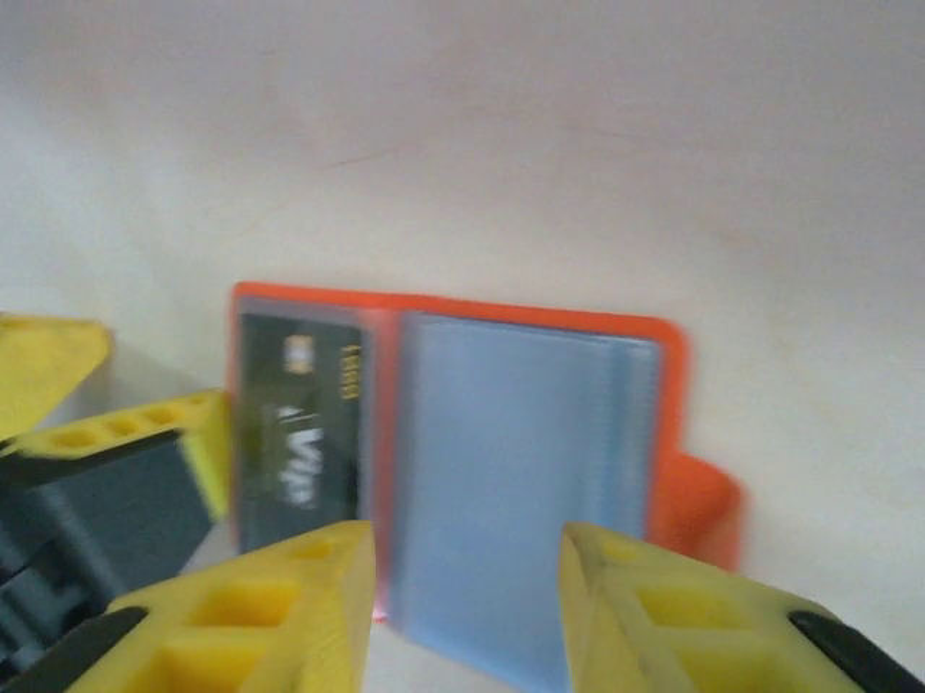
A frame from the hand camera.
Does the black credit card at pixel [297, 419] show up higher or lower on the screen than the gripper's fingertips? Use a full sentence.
The black credit card at pixel [297, 419] is higher in the picture.
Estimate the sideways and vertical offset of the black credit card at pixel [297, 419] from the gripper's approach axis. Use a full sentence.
The sideways and vertical offset from the gripper's axis to the black credit card at pixel [297, 419] is 2.1 in to the left and 1.0 in down.
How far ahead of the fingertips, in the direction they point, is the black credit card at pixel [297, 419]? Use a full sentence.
The forward offset of the black credit card at pixel [297, 419] from the gripper's fingertips along the tool axis is 3.0 in.
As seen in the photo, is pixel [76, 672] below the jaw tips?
Yes.
